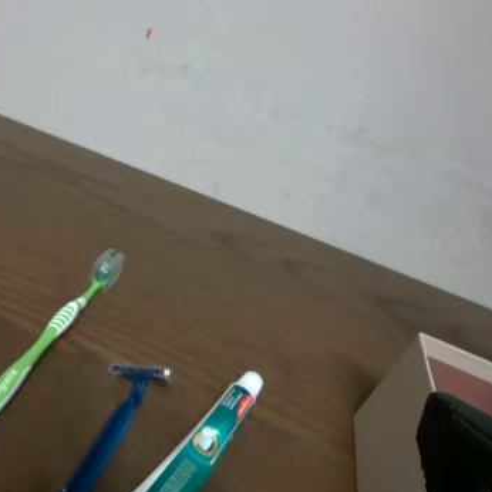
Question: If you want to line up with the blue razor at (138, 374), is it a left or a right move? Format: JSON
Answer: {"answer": "left"}

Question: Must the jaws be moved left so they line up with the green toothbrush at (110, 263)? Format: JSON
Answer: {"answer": true}

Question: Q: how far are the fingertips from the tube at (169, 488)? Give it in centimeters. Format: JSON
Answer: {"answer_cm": 18.0}

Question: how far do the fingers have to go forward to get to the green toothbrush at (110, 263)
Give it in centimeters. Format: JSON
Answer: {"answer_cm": 28.4}

